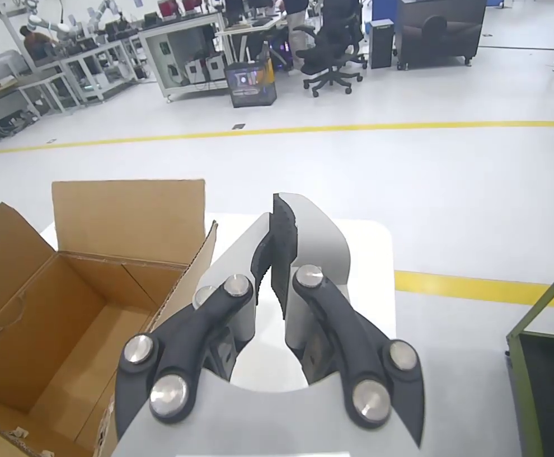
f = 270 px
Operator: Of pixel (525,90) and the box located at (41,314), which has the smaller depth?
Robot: The box located at (41,314).
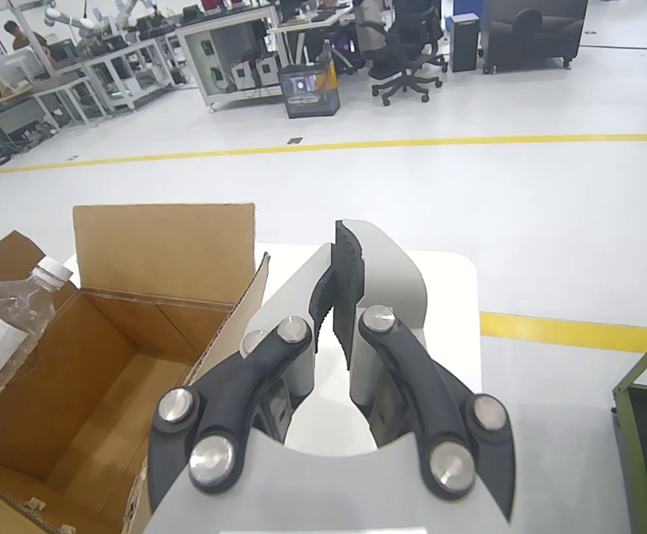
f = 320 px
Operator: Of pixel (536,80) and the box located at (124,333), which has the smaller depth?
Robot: The box located at (124,333).
